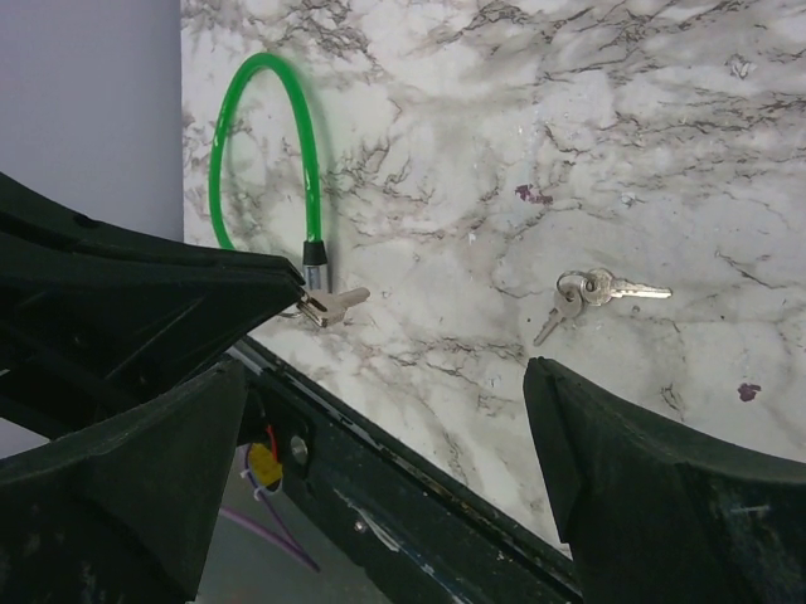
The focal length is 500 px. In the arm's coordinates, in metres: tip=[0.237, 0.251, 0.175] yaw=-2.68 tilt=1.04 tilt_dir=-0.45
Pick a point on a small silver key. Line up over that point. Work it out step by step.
Small silver key: pixel (569, 305)
Where the gripper would land: (617, 313)
Gap right in the picture ~ -0.025 m
Gap up in the picture ~ 0.004 m
Picture right, in the arm's axes = (cos(yaw), sin(yaw)) = (cos(-2.68), sin(-2.68)) = (-0.895, -0.445)
Picture up, in the arm's axes = (-sin(yaw), cos(yaw)) = (0.445, -0.895)
Move = gap right * picture right + gap up * picture up = -0.025 * (-0.895, -0.445) + 0.004 * (0.445, -0.895) = (0.024, 0.008) m
New position = tip + move = (0.237, 0.251) + (0.024, 0.008) = (0.261, 0.259) m
Length of the move = sqrt(0.024**2 + 0.008**2) = 0.025 m
Lined up before the move (within 0.02 m)? 0.025 >= 0.02, so no
